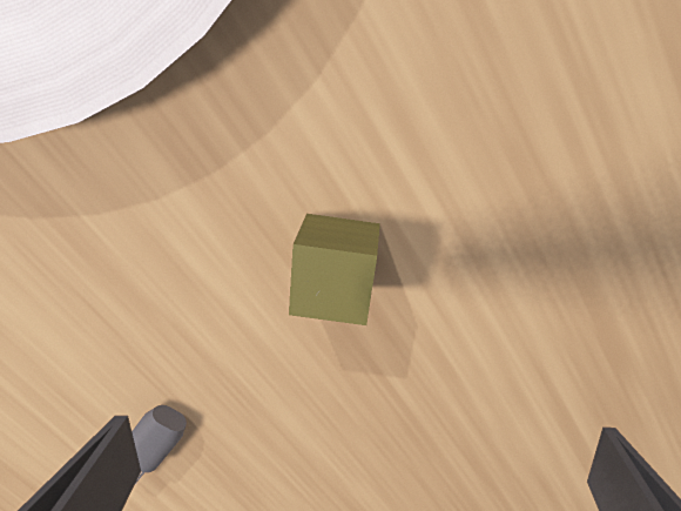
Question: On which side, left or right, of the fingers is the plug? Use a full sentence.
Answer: Relative to the gripper, the plug is on the left.

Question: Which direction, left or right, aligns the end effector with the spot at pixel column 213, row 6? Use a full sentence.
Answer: To grasp the spot at pixel column 213, row 6, the jaws have to slide left.

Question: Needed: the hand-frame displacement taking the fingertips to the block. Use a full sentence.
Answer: Measured from the fingertips in the gripper frame, the block lies 1.1 centimetres left, 1.4 centimetres up and 5.9 centimetres forward.

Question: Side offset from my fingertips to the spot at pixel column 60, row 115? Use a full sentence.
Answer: For the fingers to line up with the spot at pixel column 60, row 115, the hand should shift 8.6 centimetres left.

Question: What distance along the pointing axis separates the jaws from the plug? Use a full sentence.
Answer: The forward offset of the plug from the gripper's fingertips along the approach axis is 7.8 centimetres.

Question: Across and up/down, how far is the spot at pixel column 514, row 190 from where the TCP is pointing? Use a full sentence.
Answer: Lining up the fingers on the spot at pixel column 514, row 190 means moving them 4.7 centimetres right and 3.2 centimetres up.

